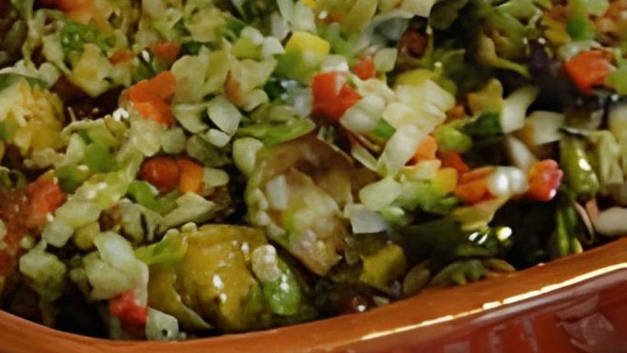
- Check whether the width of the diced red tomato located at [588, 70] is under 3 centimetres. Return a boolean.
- True
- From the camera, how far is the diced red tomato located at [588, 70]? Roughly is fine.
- 49 centimetres.
